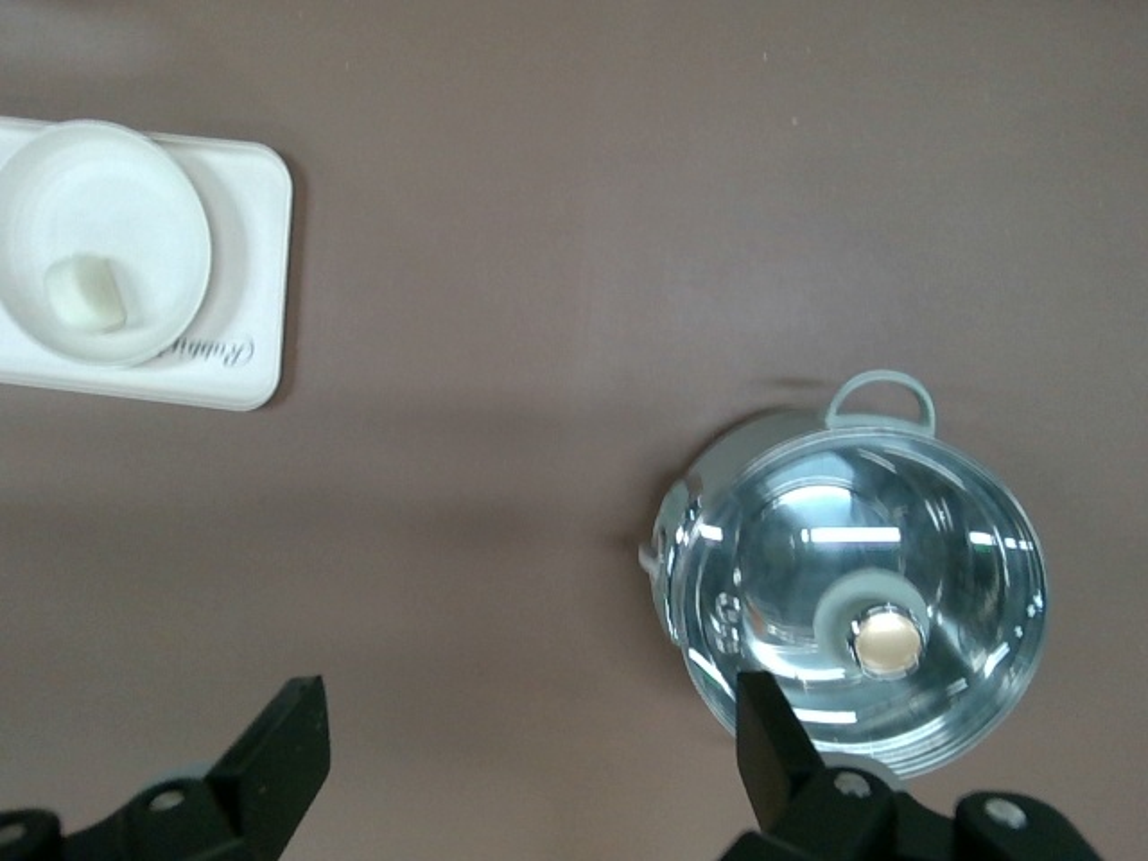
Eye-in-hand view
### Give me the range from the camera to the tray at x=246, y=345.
596 millimeters.

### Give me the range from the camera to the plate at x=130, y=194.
589 millimeters.

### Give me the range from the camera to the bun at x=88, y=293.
596 millimeters.

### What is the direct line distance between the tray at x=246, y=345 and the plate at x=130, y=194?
162 millimeters.

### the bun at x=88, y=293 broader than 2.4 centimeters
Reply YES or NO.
YES.

